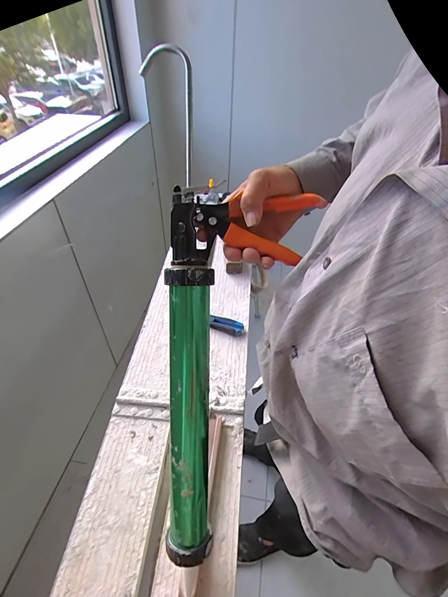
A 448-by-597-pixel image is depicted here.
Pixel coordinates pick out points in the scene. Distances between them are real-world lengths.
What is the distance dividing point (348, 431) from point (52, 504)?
1276 mm

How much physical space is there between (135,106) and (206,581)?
4.984 ft

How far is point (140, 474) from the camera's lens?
55.0 centimetres

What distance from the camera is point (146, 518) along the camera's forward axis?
1.663 feet

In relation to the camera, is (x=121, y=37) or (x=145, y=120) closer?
(x=121, y=37)

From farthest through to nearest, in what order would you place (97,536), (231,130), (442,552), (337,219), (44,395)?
(231,130), (44,395), (97,536), (442,552), (337,219)

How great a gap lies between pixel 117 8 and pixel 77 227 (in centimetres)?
72.8

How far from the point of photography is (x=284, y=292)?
14.04 inches

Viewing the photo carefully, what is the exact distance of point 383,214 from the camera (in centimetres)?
20.2

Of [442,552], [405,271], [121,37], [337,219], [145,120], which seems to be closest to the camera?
[405,271]

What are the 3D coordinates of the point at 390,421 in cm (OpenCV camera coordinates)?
(10.8, 8.0, 20.2)

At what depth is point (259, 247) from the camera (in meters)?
0.394

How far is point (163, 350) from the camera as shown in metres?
0.723

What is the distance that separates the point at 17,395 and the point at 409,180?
4.571 ft

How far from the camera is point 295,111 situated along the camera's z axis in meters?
1.704

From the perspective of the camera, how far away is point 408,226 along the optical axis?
0.602ft

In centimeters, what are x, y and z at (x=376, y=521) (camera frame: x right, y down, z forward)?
(15.7, 23.0, 32.1)

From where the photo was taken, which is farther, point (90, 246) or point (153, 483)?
point (90, 246)

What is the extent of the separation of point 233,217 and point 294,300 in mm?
134

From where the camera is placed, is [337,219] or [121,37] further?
[121,37]

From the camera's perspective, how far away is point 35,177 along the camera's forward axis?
1041 millimetres

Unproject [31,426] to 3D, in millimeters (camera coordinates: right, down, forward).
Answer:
(-769, 509, 1241)

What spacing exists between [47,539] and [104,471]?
0.800m
